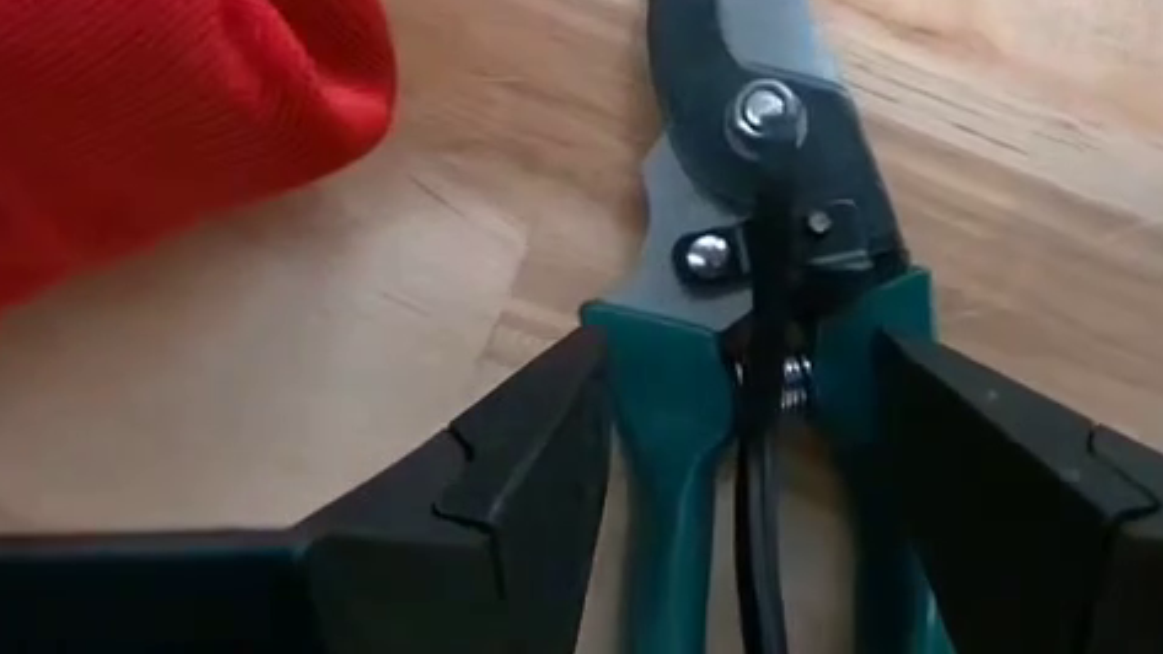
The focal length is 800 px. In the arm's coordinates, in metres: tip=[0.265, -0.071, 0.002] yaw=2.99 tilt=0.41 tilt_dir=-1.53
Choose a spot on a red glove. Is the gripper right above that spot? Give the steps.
Red glove: pixel (138, 55)
Where the gripper would land: (761, 350)
Offset right in the picture: about -0.062 m
Offset up in the picture: about 0.033 m
Picture right, in the arm's axes = (cos(yaw), sin(yaw)) = (cos(2.99), sin(2.99)) = (-0.989, 0.151)
Picture up, in the arm's axes = (-sin(yaw), cos(yaw)) = (-0.151, -0.989)
Move = offset right * picture right + offset up * picture up = -0.062 * (-0.989, 0.151) + 0.033 * (-0.151, -0.989) = (0.056, -0.042) m
New position = tip + move = (0.265, -0.071) + (0.056, -0.042) = (0.321, -0.113) m
Distance to move = sqrt(0.056^2 + (-0.042)^2) = 0.070 m
Lined up (within 0.02 m)? 0.070 >= 0.02, so no
